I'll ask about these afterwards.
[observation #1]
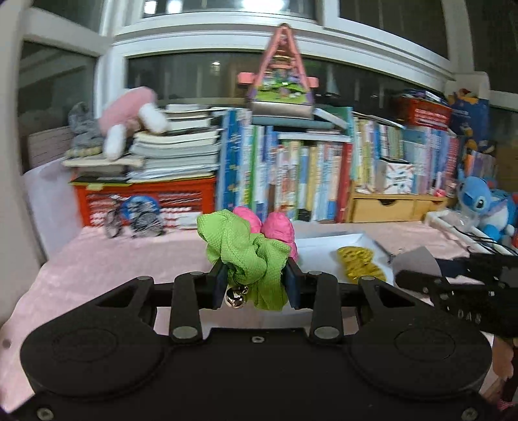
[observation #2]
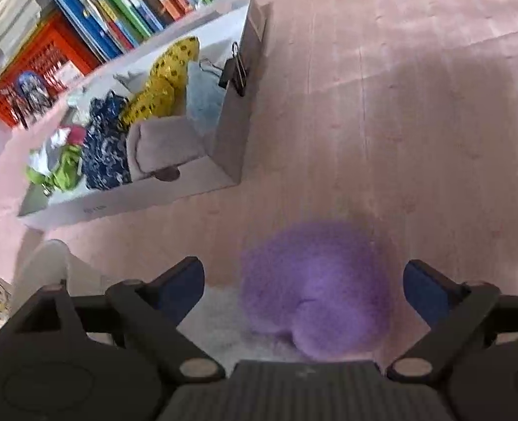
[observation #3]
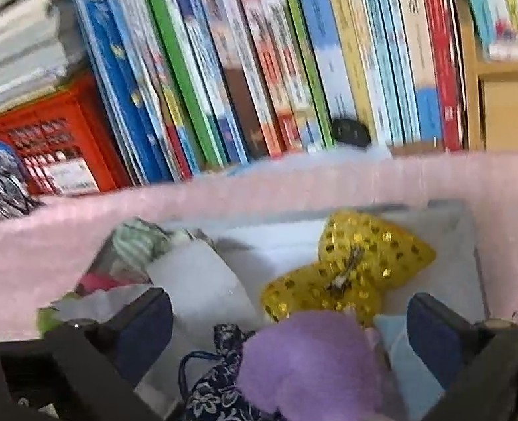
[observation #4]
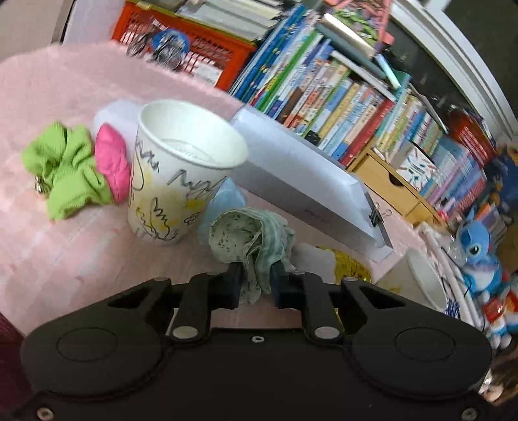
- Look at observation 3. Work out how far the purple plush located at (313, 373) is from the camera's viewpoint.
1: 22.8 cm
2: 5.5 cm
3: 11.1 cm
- 1
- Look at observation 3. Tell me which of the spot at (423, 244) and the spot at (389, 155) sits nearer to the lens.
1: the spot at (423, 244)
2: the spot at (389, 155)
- 1
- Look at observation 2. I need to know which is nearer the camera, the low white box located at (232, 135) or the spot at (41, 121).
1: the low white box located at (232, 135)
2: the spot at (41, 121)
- 1
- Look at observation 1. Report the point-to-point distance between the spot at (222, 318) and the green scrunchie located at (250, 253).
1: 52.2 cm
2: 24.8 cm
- 2
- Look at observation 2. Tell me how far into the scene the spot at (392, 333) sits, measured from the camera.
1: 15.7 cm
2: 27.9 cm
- 1
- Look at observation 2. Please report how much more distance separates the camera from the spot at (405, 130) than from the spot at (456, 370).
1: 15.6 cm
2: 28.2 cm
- 1
